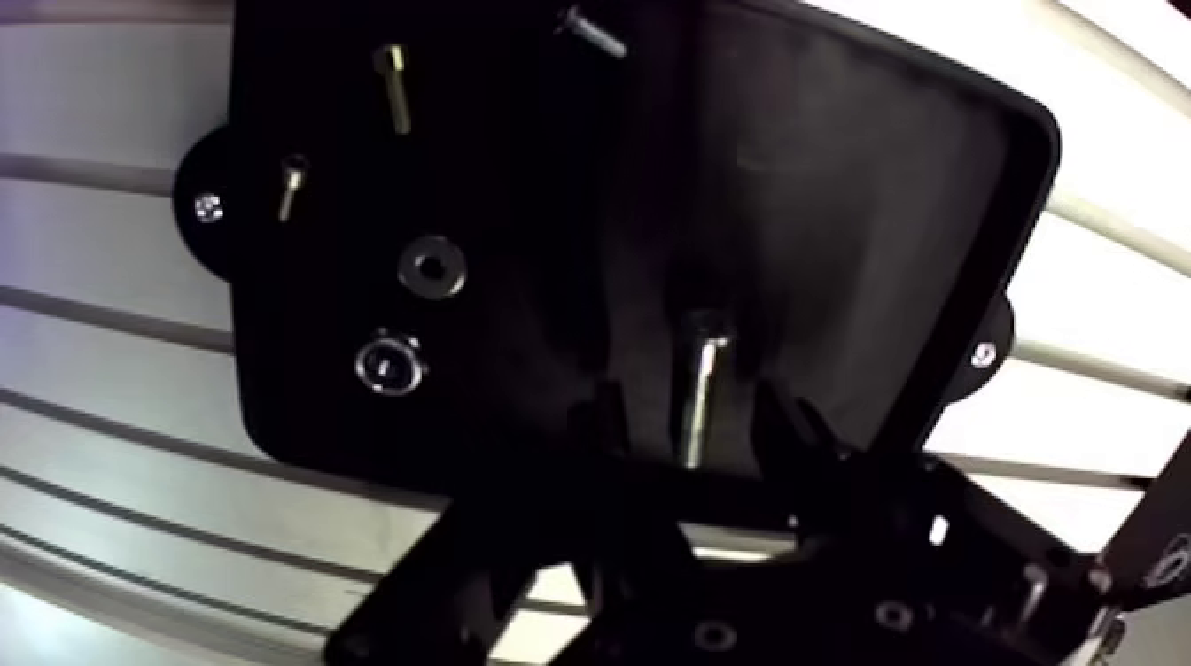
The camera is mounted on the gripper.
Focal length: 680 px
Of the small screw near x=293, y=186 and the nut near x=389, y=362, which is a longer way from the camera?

The nut.

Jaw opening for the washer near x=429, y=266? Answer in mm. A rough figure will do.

Around 18 millimetres.

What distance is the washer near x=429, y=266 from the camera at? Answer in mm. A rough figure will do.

Around 168 millimetres.

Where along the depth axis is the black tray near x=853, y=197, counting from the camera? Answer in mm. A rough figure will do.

Around 158 millimetres.

